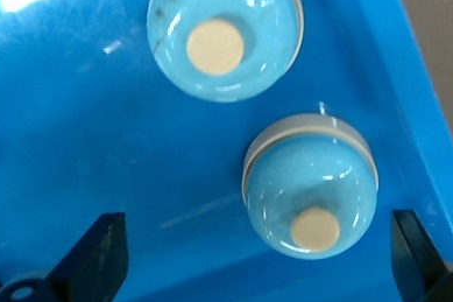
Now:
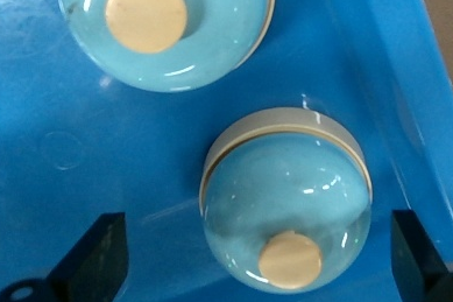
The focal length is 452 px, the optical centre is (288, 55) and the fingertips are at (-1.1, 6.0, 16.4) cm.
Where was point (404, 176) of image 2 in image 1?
[402, 166]
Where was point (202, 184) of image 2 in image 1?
[244, 175]
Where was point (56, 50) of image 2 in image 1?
[133, 68]
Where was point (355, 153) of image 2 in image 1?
[364, 148]
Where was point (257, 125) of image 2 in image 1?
[287, 127]
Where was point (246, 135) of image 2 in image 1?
[278, 136]
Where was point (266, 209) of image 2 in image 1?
[296, 191]
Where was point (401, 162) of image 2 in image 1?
[400, 156]
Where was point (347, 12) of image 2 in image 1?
[353, 32]
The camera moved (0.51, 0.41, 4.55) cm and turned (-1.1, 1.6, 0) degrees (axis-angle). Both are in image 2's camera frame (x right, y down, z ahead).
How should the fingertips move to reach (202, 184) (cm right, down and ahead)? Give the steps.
Match in image 1: (244, 175)
Lens distortion: small
With the camera's turn undone = (244, 175) rotated by (1.1, -1.6, 0) degrees = (231, 166)
Shift in x = 231 - 202 = 29 px
Pixels from centre = 231 - 288 = -57 px
Depth = (focal length · move right - pixels from centre · move ahead) / shift = (452 · 0.51 - (-57) · 4.55) / 29 = (230.52 - (-259.35)) / 29 = 489.87 / 29 = 16.9 cm
Right of the camera = (x - centre x) · depth / focal length = (202 - 288) · 16.9 / 452 = -3.2 cm
Down from the camera = (y - centre y) · depth / focal length = (184 - 55) · 16.9 / 452 = 4.8 cm
Offset = (right, down, depth) - fingertips = (-3.2, 4.8, 16.9) - (-1.1, 6.0, 16.4) = (-2.1, -1.2, 0.5) cm
Is that point where the fingertips would close? maybe
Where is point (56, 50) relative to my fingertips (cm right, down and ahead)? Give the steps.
Match in image 1: (133, 68)
Lens distortion: small
With the camera's turn undone = (133, 68) rotated by (1.1, -1.6, 0) degrees = (119, 59)
Shift in x = 119 - 56 = 63 px
Pixels from centre = 119 - 288 = -169 px
Depth = (focal length · move right - pixels from centre · move ahead) / shift = (452 · 0.51 - (-169) · 4.55) / 63 = (230.52 - (-768.95)) / 63 = 999.47 / 63 = 15.9 cm
Right of the camera = (x - centre x) · depth / focal length = (56 - 288) · 15.9 / 452 = -8.2 cm
Down from the camera = (y - centre y) · depth / focal length = (50 - 55) · 15.9 / 452 = -0.2 cm
Offset = (right, down, depth) - fingertips = (-8.2, -0.2, 15.9) - (-1.1, 6.0, 16.4) = (-7.1, -6.2, -0.5) cm
Is that point where the fingertips would close? no
